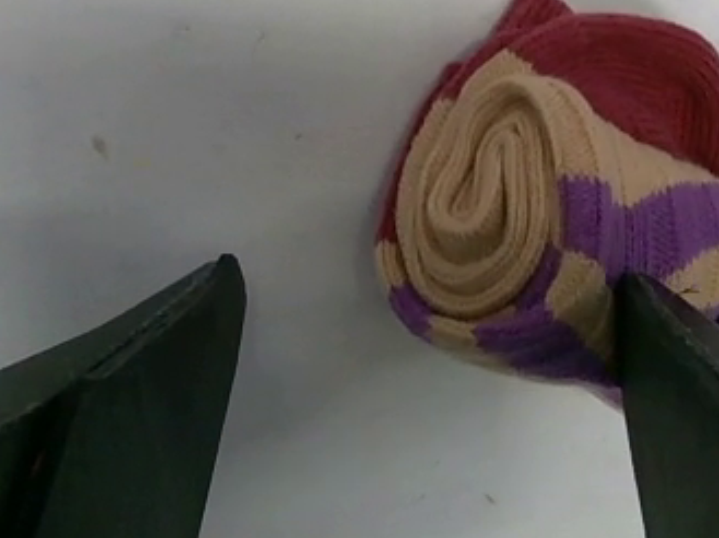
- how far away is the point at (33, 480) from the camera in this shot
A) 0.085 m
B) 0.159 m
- A) 0.085 m
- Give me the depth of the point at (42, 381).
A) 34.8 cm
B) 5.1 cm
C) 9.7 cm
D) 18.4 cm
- C) 9.7 cm
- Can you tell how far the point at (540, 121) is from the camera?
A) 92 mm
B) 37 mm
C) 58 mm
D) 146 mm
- D) 146 mm
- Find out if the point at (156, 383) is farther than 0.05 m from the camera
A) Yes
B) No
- A) Yes
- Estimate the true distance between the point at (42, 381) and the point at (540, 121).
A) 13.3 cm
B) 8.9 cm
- B) 8.9 cm
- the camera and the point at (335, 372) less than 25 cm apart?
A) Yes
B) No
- A) Yes
